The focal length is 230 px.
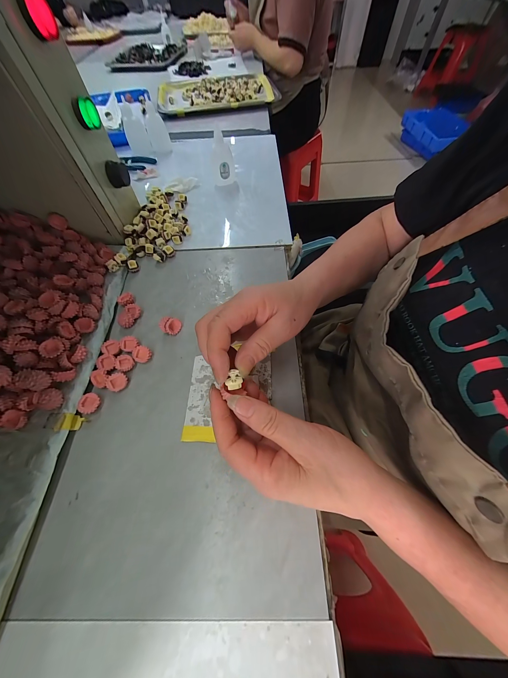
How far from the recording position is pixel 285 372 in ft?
0.86

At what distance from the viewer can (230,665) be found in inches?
6.21

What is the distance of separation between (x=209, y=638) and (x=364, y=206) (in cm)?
100.2

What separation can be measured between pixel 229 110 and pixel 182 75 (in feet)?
1.16

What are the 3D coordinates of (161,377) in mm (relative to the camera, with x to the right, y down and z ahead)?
(-106, 45, 262)

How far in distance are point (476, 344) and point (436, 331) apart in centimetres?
2.7

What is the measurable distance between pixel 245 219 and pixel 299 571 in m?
0.46

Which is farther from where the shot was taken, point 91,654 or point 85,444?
point 85,444

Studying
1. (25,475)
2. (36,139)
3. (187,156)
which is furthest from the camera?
(187,156)

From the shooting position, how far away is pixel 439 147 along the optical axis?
1936 millimetres

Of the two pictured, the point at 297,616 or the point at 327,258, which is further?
the point at 327,258

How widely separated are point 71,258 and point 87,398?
0.624 ft

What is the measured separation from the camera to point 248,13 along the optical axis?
88.5cm

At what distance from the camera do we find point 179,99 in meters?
0.67

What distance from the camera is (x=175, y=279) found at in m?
0.34

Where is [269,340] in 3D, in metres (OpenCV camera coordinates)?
(0.013, 0.002, 0.195)

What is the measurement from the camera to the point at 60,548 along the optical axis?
192 millimetres

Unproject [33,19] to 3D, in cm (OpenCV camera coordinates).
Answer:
(-19.8, -28.6, 20.4)

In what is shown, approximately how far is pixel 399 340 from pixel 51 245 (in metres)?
0.43

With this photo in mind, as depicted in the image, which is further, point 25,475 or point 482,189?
point 25,475

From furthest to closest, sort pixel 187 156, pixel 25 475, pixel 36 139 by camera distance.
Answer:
pixel 187 156 > pixel 36 139 > pixel 25 475

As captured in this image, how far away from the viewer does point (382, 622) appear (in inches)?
15.42

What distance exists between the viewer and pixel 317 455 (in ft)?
0.51
